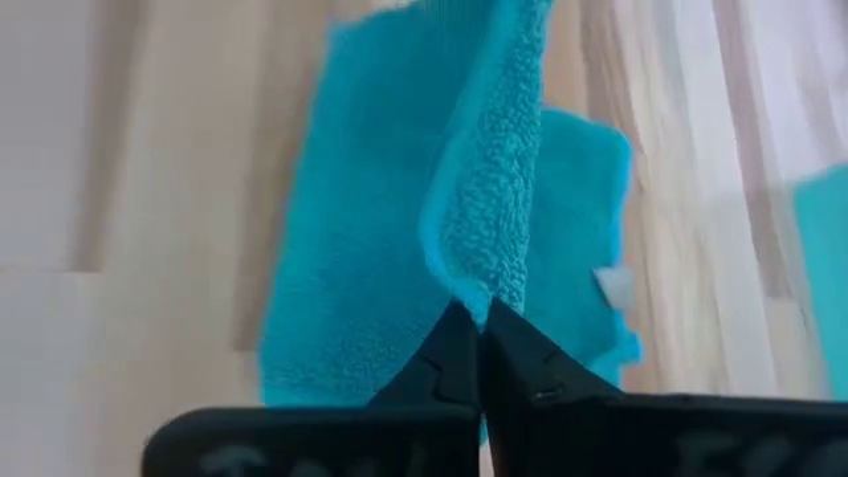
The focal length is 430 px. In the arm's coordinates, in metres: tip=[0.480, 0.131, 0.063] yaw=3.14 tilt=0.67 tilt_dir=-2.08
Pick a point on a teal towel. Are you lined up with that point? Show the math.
Teal towel: at (823, 192)
Going straight down, the gripper lands at: (388, 321)
Error right in the picture ≈ 0.309 m
Error up in the picture ≈ 0.090 m
Picture right, in the arm's axes = (cos(yaw), sin(yaw)) = (cos(3.14), sin(3.14)) = (-1.000, 0.002)
Picture up, in the arm's axes = (-sin(yaw), cos(yaw)) = (-0.002, -1.000)
Move = error right × picture right + error up × picture up = 0.309 × (-1.000, 0.002) + 0.090 × (-0.002, -1.000) = (-0.309, -0.089) m
New position = tip + move = (0.480, 0.131) + (-0.309, -0.089) = (0.171, 0.042) m
Length of the move = √((-0.309)² + (-0.089)²) = 0.322 m
Lined up (within 0.02 m)? 0.322 ≥ 0.02, so no
